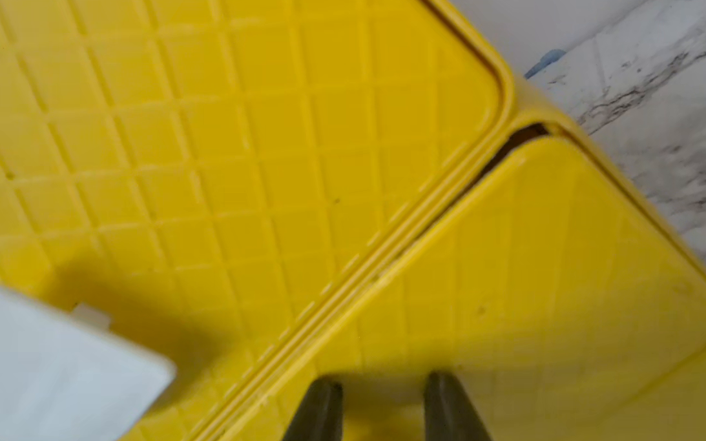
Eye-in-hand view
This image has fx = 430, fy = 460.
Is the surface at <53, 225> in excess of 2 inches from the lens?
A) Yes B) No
A
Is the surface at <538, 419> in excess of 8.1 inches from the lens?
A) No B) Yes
A
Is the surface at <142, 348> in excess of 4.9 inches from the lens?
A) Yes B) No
B
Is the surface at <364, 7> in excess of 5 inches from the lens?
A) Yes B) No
B
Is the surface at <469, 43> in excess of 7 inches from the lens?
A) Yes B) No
B
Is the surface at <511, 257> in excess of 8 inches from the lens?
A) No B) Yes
A
